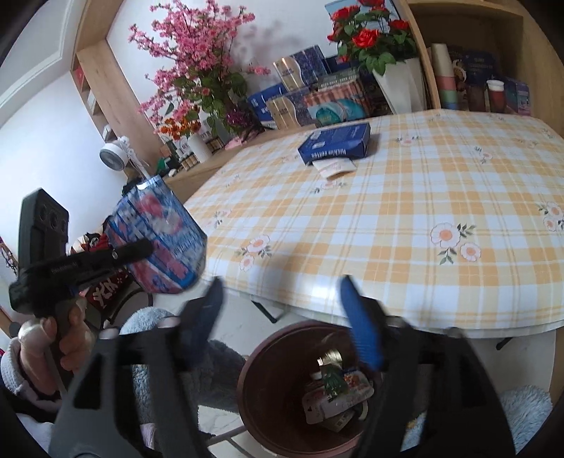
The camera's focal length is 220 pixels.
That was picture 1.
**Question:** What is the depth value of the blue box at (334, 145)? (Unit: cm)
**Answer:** 41.6 cm

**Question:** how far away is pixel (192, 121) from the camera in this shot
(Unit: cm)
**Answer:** 107.4 cm

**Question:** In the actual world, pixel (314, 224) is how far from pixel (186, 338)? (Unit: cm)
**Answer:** 27.2 cm

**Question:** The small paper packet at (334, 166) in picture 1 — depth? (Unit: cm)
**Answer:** 40.1 cm

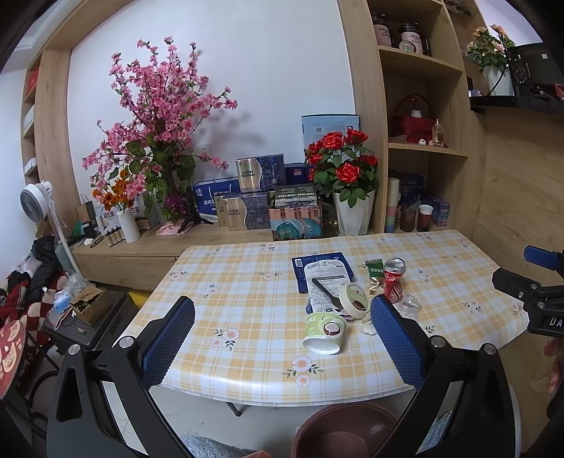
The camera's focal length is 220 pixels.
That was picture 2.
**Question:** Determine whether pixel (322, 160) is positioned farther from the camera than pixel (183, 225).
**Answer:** No

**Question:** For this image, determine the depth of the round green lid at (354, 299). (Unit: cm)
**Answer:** 44.1 cm

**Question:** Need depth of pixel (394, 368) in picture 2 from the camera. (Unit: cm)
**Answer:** 31.3 cm

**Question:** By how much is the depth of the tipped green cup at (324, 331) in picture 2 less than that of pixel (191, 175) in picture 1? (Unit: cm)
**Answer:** 92.4 cm

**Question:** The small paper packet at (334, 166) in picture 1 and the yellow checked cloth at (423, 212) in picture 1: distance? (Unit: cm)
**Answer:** 20.4 cm

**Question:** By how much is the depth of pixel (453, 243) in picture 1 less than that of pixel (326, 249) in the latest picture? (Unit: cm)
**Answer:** 55.8 cm

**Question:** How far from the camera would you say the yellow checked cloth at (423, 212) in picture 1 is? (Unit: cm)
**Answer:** 24.2 cm

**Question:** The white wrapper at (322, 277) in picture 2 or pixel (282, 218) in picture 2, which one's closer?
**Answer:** The white wrapper at (322, 277) in picture 2

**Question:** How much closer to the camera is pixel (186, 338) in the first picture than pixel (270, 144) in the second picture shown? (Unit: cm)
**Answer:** 97.7 cm

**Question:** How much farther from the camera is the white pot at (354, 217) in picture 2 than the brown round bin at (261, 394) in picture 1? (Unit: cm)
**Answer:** 47.2 cm

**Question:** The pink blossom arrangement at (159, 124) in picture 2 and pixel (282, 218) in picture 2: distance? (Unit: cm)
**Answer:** 73.4 cm

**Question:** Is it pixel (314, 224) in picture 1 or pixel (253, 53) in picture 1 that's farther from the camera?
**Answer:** Pixel (253, 53) in picture 1

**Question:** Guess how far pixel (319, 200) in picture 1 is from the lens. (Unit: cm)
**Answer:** 36.2 cm

